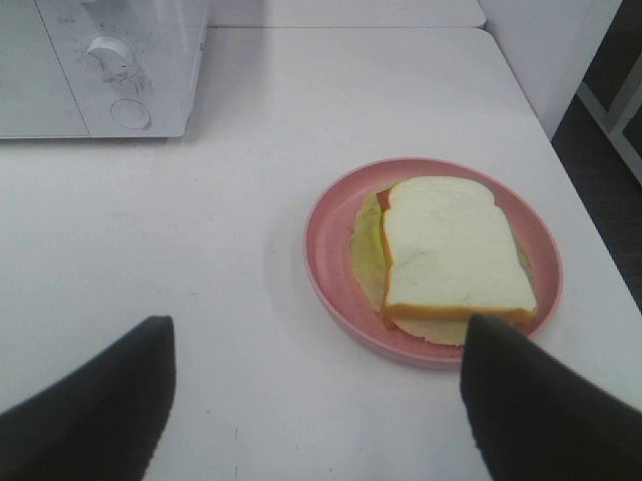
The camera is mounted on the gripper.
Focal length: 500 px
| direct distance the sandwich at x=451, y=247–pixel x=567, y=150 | 155.9 cm |
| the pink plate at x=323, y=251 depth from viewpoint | 43.2 cm |
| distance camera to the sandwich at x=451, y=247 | 38.7 cm |
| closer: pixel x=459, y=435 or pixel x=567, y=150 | pixel x=459, y=435 |
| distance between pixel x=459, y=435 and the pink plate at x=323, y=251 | 17.5 cm |
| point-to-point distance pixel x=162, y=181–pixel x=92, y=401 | 43.5 cm |
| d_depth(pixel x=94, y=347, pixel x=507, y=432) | 28.0 cm |
